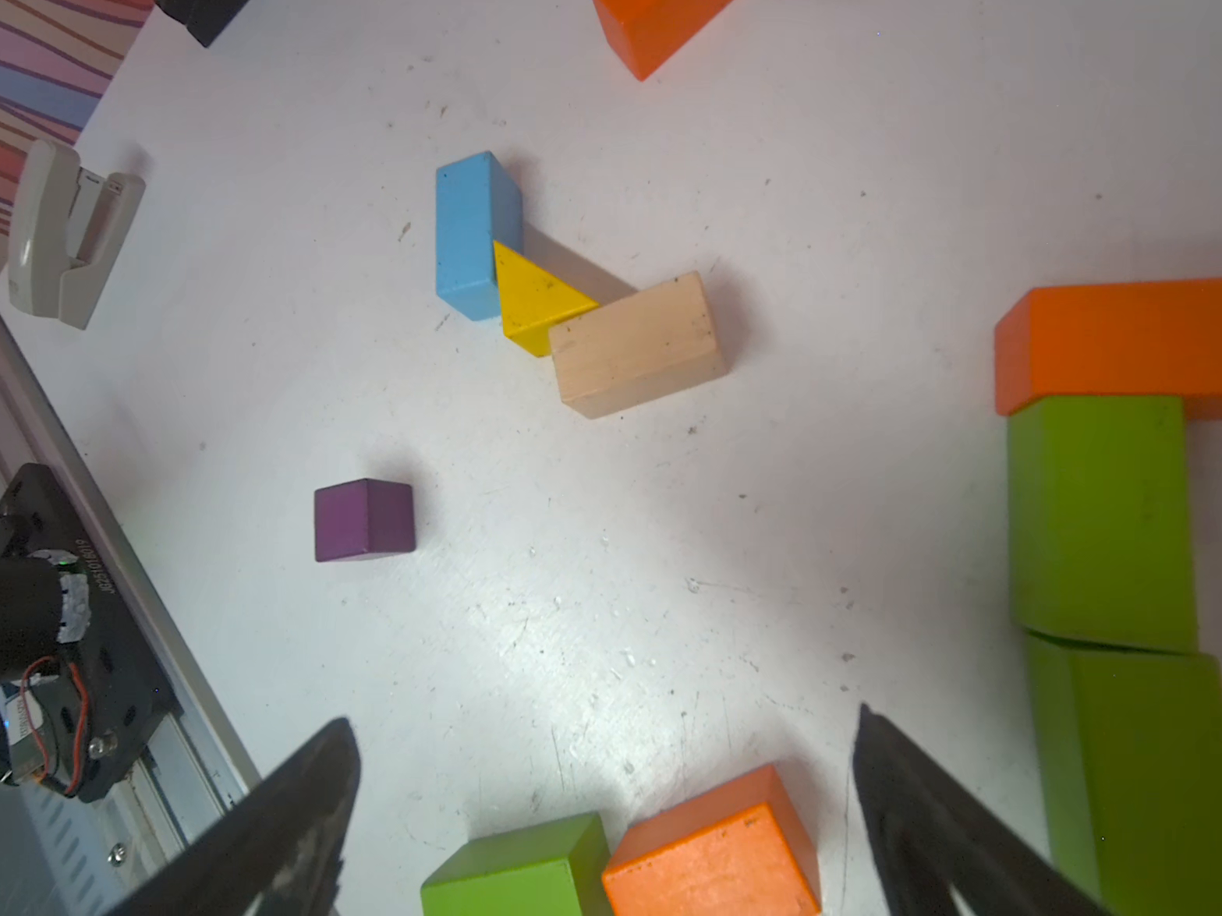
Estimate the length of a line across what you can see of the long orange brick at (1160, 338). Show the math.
Actual size ≈ 3.0 cm
Edges: (1158, 281), (1163, 395)
Apparent size = √((1163 − 1158)² + (395 − 281)²) = 114 px
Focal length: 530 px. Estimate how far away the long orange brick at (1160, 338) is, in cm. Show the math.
Depth = focal length × actual size ÷ apparent size = 530 × 3.0 ÷ 114 = 13.9 cm
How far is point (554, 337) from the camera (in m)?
0.202
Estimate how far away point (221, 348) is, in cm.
30.8
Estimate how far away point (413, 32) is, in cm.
29.7
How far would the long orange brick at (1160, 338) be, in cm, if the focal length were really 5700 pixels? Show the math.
Depth = focal length × actual size ÷ apparent size = 5700 × 3.0 ÷ 114 = 150.0 cm
